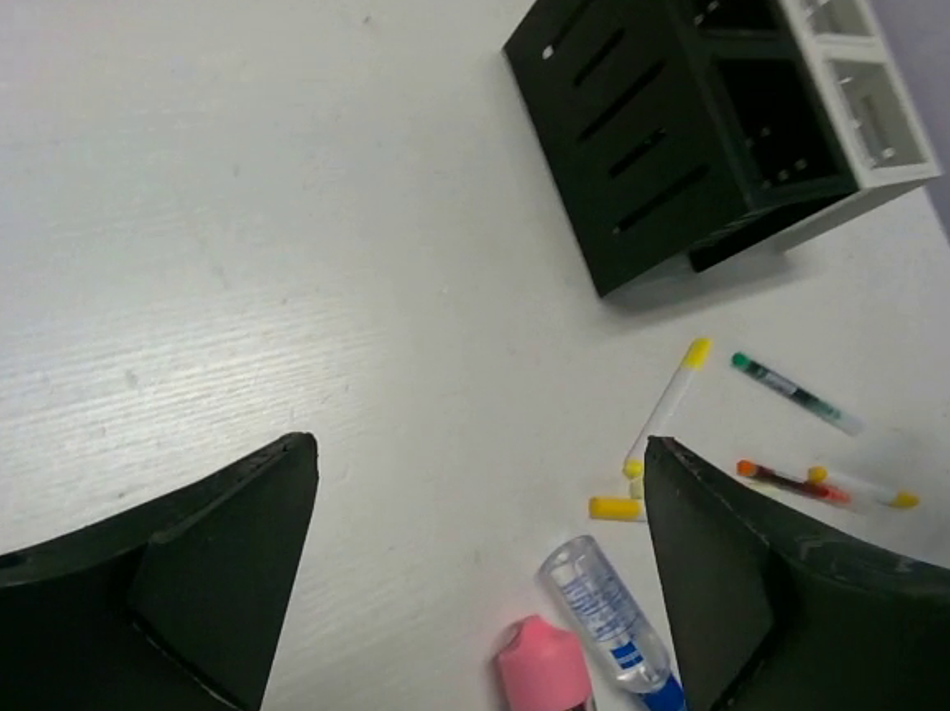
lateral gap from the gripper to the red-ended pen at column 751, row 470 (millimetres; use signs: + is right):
182
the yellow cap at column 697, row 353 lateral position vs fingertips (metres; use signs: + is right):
0.144
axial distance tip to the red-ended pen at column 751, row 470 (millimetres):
156
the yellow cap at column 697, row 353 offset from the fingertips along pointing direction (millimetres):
222
